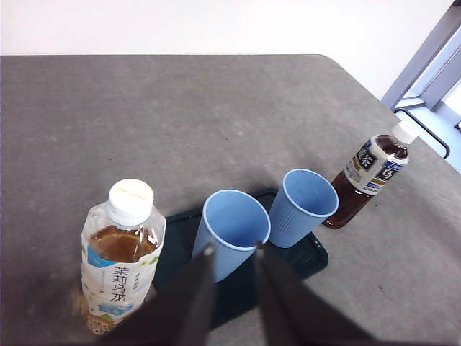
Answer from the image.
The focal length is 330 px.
If the photo were rotated 180 degrees, which side would the bottle at <383, 155> end up on, right or left?
a: right b: left
=> b
Which side edge of the image, right or left, would the tray at <307, 257> reach first if pushed sideways along the shortest route out?
a: right b: left
=> a
